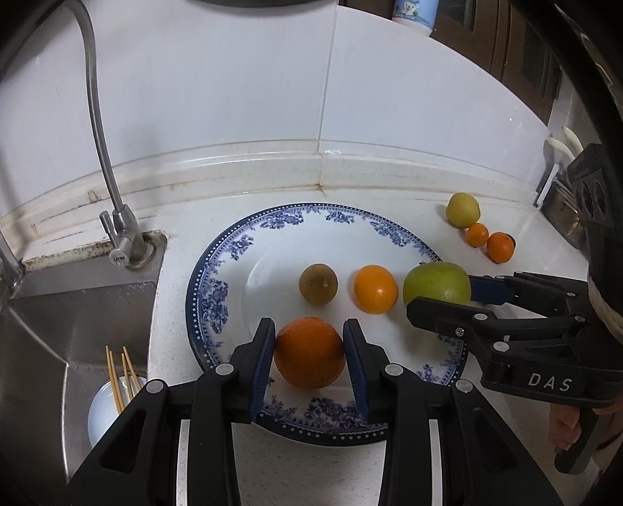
Input: Estimate depth: the small orange near (375,289). Reply in plain English.
Output: Its depth is about 15.4 centimetres.
Input: How far off is the tap near (121,241) from whoever took this picture? Reply in plain English.
Output: It's 16.4 centimetres away.
Input: Need depth of the blue-patterned white plate near (273,233) from the camera. Reply in plain English.
Output: It's roughly 21.3 centimetres from the lens.
Input: What's the distance to pixel (382,353) from the camera position? Reply in plain English.
Output: Pixel (382,353) sits about 8.7 centimetres away.
Input: Tell me how far into the scene pixel (160,228) sits, measured from the camera. Reply in plain English.
Output: Somewhere near 21.9 centimetres.
Input: how far is the tap near (121,241) from the tiled wall near (234,97) in real life
Reply in plain English.
Output: The distance is about 18.5 centimetres.
Input: Which one is deeper in the image, the brown kiwi-like fruit near (318,289) or the tiled wall near (234,97)? Reply in plain English.
Output: The tiled wall lies farther out.
Input: In this picture, how far from the camera is pixel (266,113)? Reply in plain English.
Output: 22.6 centimetres from the camera.
